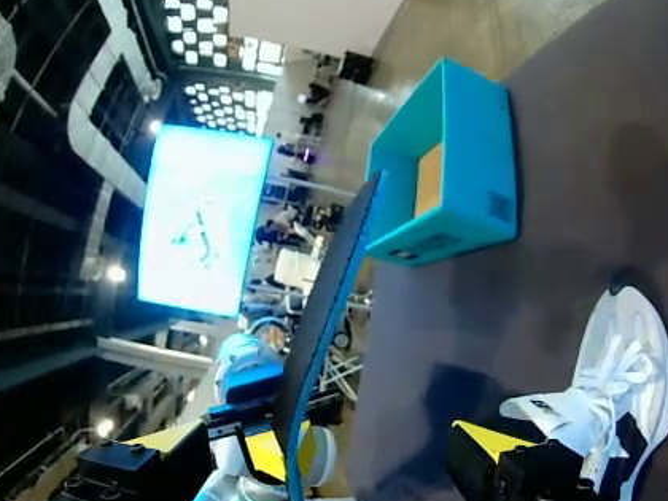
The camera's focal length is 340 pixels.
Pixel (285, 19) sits 15.0 feet from the camera.
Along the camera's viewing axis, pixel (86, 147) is 14.3 feet out.
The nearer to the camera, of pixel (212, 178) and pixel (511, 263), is pixel (511, 263).
